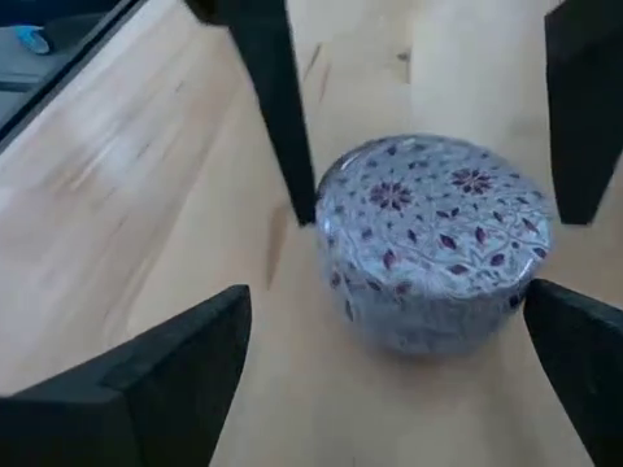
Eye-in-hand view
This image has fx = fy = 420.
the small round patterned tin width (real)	5.3 cm
